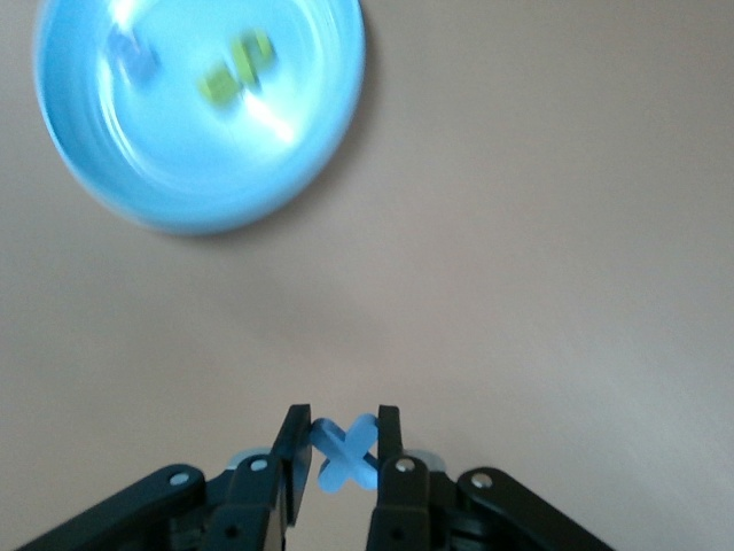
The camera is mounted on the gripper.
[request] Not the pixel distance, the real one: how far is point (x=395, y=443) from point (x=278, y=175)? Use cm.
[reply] Roughly 17.4 centimetres in a straight line.
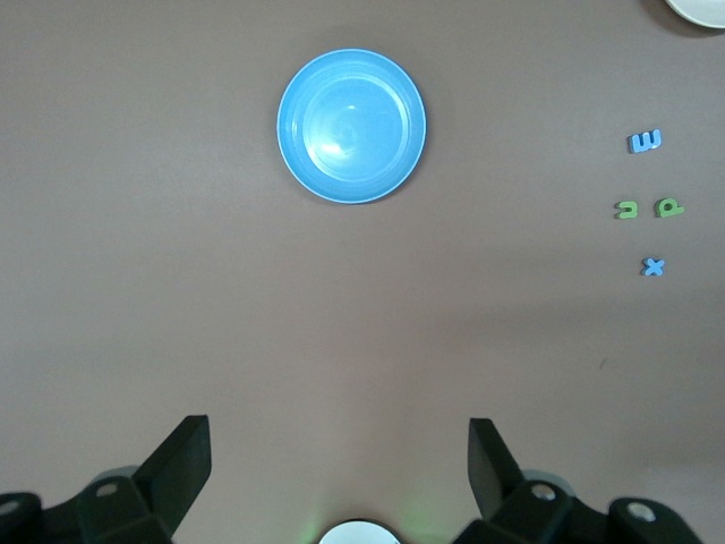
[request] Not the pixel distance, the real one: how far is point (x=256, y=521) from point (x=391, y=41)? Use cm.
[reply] Roughly 77.0 centimetres in a straight line.
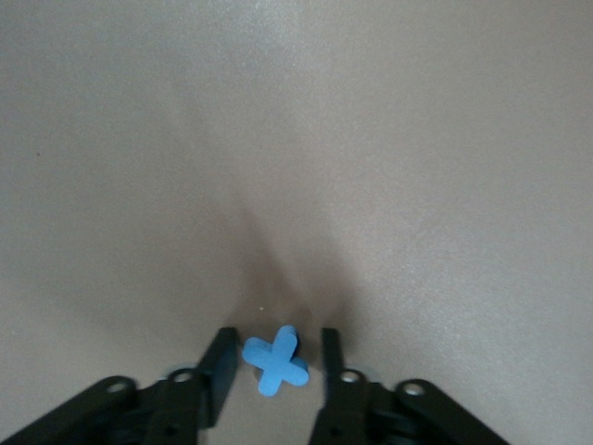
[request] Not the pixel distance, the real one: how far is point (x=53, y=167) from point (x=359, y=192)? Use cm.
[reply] Roughly 12.6 centimetres in a straight line.
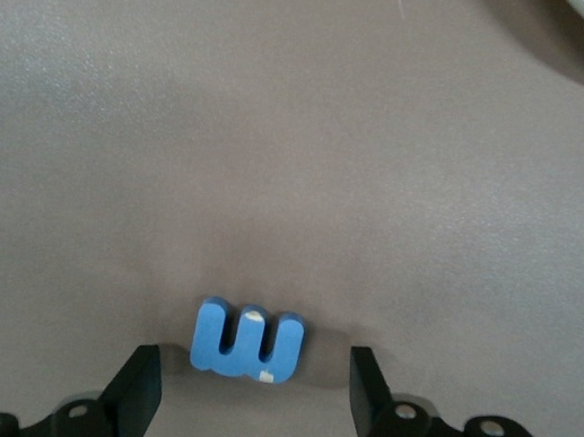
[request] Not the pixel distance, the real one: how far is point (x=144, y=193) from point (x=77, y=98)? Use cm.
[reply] Roughly 3.9 centimetres in a straight line.
